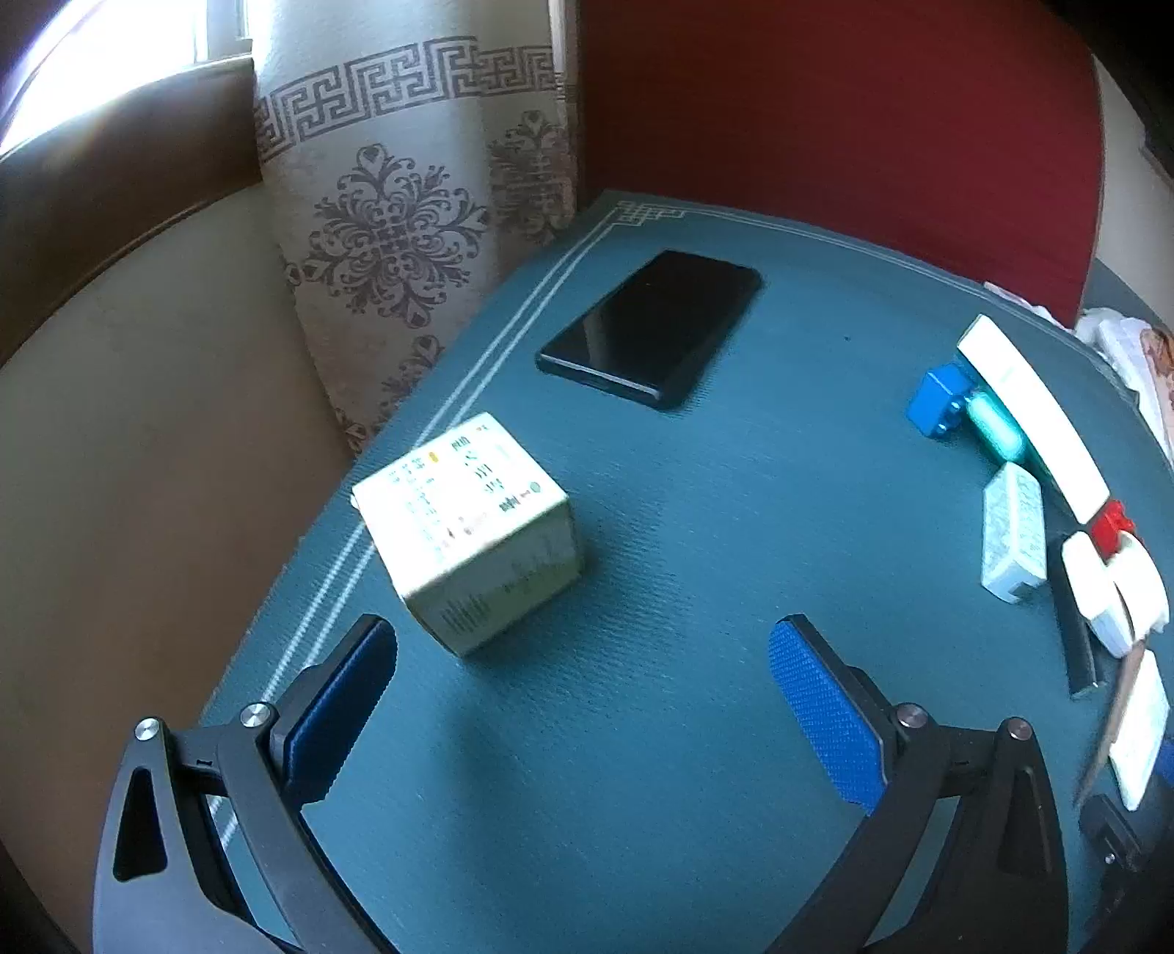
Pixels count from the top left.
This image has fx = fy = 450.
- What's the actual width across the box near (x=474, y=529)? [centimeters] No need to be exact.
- 5 cm
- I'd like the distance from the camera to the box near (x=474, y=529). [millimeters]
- 107 mm
